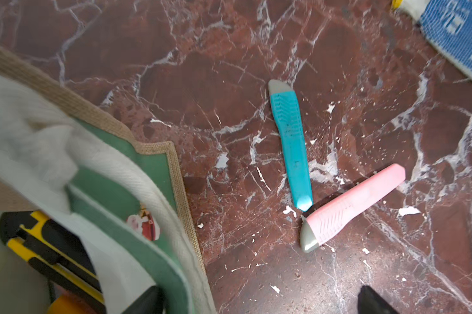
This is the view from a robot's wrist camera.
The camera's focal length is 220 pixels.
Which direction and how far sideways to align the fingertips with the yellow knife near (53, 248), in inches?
Best guess: 7.8 inches left.
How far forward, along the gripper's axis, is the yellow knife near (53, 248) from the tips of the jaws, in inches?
That'd be 3.6 inches.
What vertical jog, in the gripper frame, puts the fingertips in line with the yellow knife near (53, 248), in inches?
Shift 2.4 inches down.
